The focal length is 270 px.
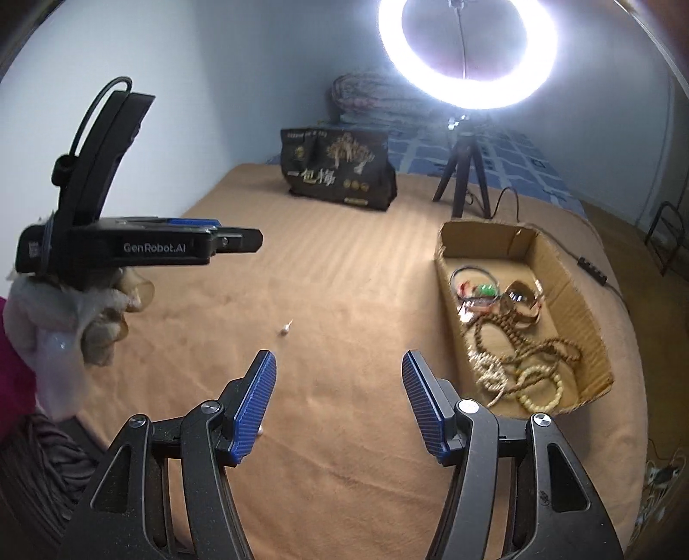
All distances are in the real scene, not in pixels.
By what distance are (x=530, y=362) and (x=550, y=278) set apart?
0.426ft

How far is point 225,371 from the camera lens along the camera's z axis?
0.274 metres

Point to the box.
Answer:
[599, 328]

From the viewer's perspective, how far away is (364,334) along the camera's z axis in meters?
0.293

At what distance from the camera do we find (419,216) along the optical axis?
451 mm

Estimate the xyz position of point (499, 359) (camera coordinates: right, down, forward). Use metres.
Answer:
(0.170, 0.077, 0.237)

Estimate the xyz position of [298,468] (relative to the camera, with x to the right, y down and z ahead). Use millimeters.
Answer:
(-37, 166, 198)

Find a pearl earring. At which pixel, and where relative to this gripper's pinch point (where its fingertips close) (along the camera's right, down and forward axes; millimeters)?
[284, 331], offset (-64, 15, 173)

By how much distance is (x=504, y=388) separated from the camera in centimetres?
20.9

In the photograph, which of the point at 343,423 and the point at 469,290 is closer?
the point at 343,423

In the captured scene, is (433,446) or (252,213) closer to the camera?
(433,446)

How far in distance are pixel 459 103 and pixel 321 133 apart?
9.92 inches

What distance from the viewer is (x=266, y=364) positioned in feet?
0.337

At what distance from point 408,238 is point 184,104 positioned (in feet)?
1.986

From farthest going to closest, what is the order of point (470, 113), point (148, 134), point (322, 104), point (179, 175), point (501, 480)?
1. point (322, 104)
2. point (179, 175)
3. point (148, 134)
4. point (470, 113)
5. point (501, 480)

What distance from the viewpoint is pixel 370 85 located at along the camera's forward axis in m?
0.884

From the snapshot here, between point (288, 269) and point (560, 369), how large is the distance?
1.269 ft

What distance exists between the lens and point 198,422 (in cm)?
6.6

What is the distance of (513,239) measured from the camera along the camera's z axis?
323mm
